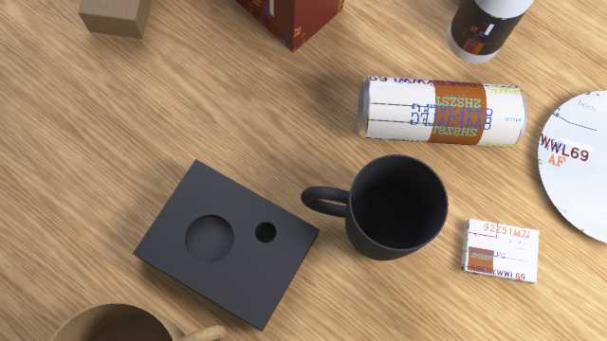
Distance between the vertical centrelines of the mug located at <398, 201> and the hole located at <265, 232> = 9.8cm
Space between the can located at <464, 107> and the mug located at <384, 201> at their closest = 3.5cm
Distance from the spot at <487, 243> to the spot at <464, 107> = 11.4cm
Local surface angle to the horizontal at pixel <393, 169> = 87°
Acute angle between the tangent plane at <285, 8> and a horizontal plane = 90°
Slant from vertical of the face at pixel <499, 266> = 90°
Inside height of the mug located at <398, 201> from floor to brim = 7.7cm
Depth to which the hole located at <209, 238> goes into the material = 0.8cm
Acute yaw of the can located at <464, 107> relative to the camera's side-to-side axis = 3°
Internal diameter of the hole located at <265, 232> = 1.7cm
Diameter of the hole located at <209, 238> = 3.9cm
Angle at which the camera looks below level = 73°
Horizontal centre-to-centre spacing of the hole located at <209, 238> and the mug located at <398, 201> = 14.2cm
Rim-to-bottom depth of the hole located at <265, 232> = 2.1cm
